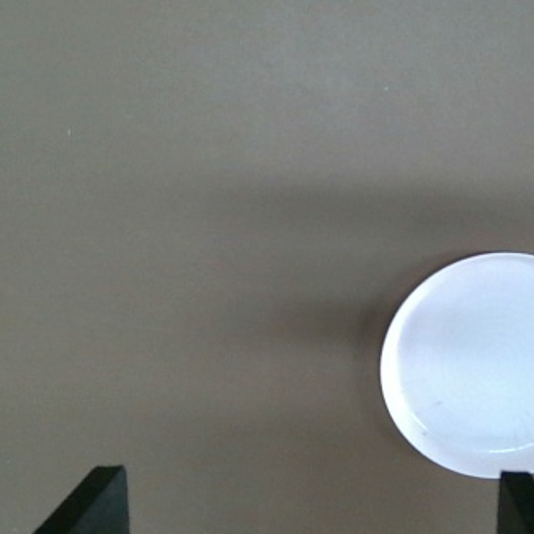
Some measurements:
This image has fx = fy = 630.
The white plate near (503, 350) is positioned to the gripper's right.
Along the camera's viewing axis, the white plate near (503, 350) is 50.0 cm out.
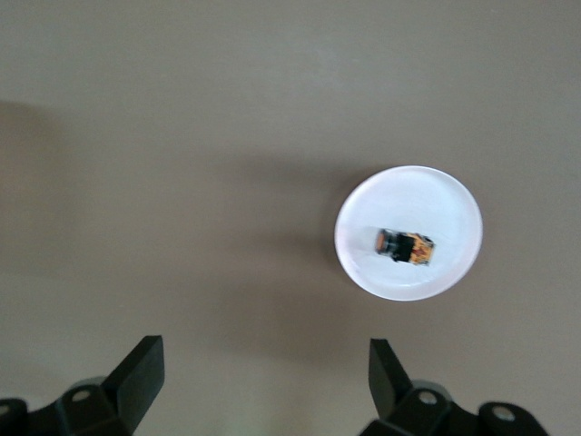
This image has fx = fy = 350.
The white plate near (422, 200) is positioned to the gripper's right.
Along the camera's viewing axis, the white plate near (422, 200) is 45.7 cm out.
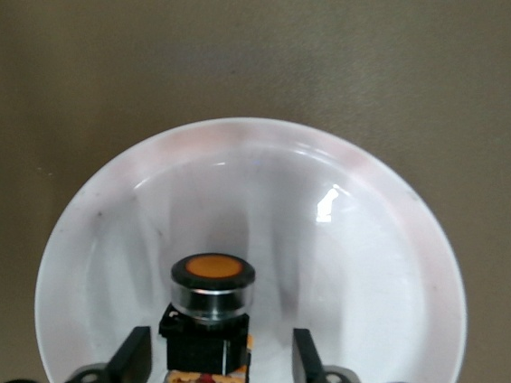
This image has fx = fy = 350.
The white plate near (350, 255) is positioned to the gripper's right.
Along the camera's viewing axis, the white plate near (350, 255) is 15.7 cm out.
